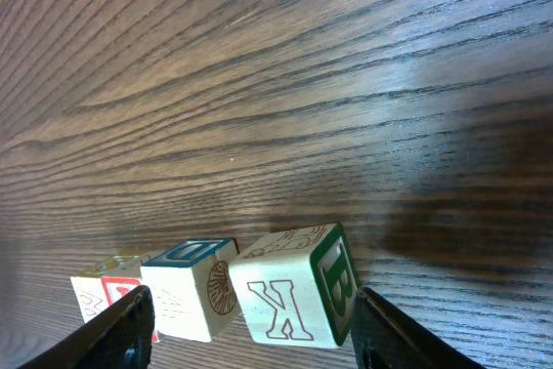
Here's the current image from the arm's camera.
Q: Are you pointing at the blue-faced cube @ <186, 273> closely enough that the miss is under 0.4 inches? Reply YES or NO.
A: NO
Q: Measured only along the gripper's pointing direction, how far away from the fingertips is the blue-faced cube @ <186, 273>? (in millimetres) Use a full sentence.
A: Counting only the direction the gripper points, the blue-faced cube @ <186, 273> is ahead of the jaw tips by 24 millimetres.
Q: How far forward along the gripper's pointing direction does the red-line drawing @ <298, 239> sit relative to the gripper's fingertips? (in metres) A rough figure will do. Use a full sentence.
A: In the gripper's forward direction, the gap from the tips to the red-line drawing @ <298, 239> measures 0.02 metres.
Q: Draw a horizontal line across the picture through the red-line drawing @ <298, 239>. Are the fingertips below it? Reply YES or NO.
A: YES.
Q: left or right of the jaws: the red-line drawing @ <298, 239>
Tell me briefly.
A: The red-line drawing @ <298, 239> is positioned to the gripper's right.
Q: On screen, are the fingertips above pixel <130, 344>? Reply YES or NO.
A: YES.
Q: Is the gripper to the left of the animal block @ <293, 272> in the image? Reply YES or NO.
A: YES
